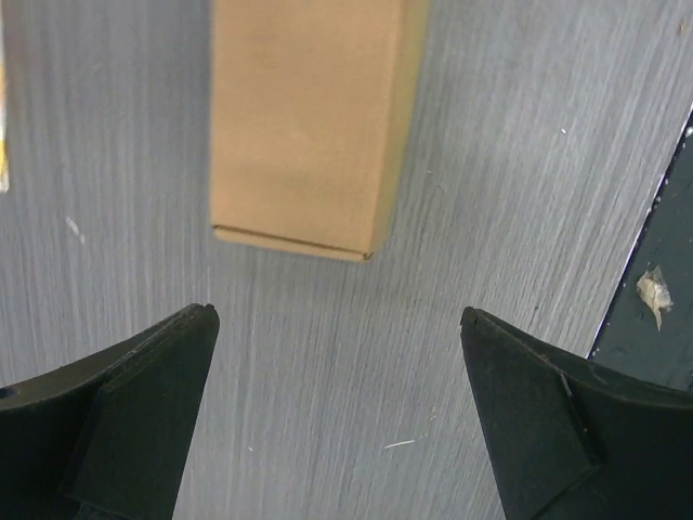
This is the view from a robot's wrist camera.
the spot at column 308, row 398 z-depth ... 32.3 centimetres
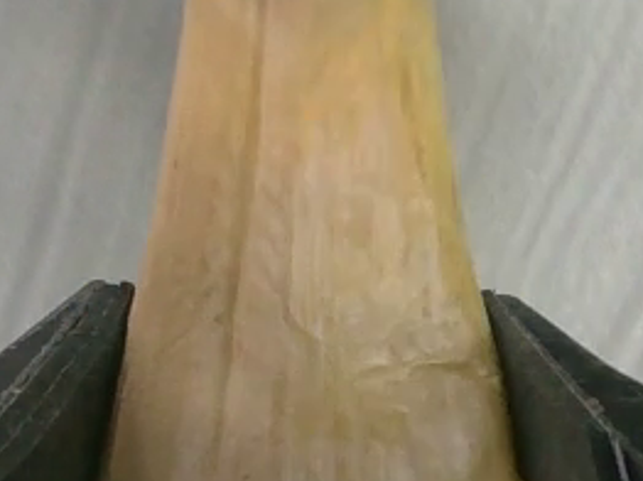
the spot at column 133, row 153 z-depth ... 31.5 centimetres
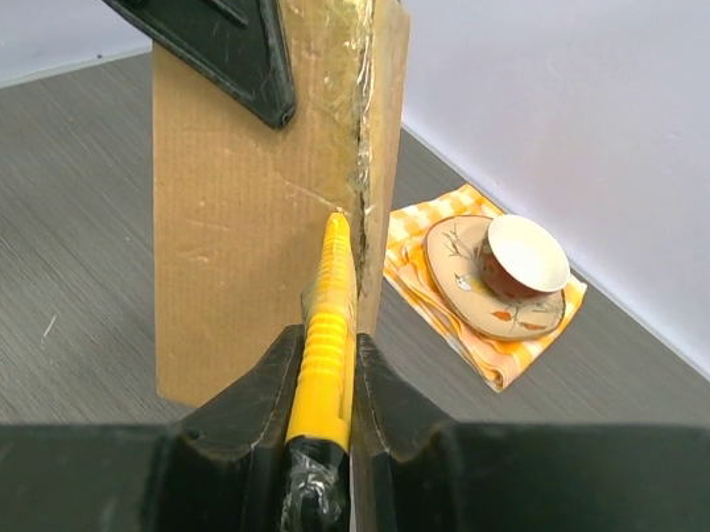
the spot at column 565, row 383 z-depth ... 63.6 centimetres
